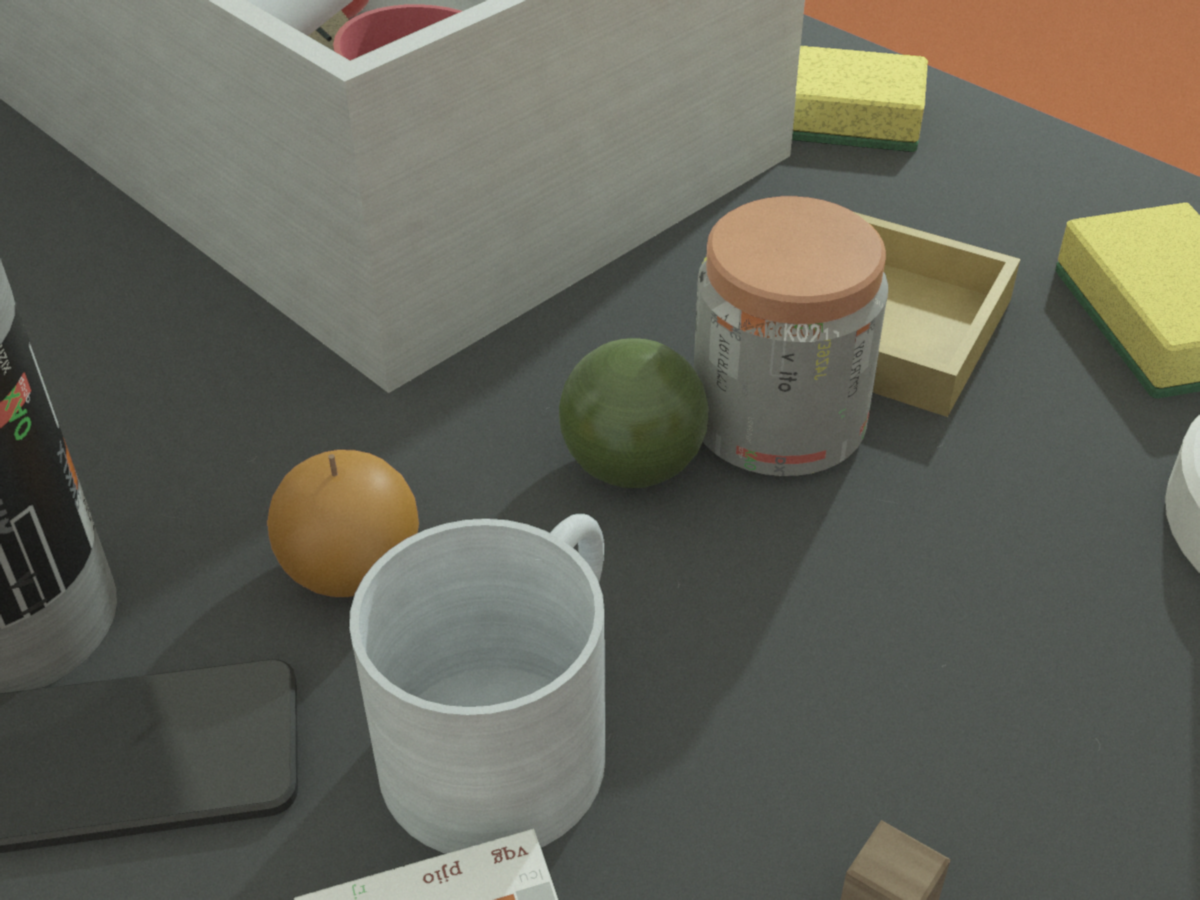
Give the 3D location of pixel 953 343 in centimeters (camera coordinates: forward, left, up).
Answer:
(74.3, -17.7, 5.3)

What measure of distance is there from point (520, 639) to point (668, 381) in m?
0.131

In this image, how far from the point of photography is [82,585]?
1.935 ft

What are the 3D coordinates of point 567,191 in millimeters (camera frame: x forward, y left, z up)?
(743, 16, 130)

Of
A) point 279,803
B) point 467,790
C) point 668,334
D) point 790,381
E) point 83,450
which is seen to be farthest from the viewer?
point 668,334

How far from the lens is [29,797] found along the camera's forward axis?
0.549m

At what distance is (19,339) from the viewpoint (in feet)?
1.718

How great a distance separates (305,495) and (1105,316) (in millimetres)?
410

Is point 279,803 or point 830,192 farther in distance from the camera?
point 830,192

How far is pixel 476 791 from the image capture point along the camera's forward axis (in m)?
0.507

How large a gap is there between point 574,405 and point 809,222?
0.130 metres

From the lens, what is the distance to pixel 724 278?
62.0 centimetres

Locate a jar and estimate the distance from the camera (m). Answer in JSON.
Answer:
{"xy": [789, 333], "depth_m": 0.617}

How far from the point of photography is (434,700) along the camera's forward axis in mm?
584

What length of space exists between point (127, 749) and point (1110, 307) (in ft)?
1.652

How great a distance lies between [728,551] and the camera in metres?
0.646

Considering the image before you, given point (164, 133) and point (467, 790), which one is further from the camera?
point (164, 133)

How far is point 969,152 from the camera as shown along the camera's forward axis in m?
0.874
